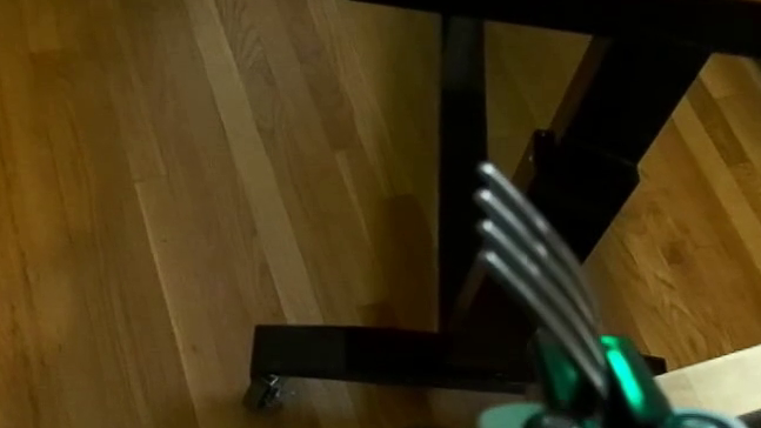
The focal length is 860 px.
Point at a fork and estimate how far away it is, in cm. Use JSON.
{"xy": [535, 253], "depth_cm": 15.4}
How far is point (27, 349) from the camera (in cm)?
127.5
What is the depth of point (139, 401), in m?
1.268
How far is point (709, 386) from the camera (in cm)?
40.3
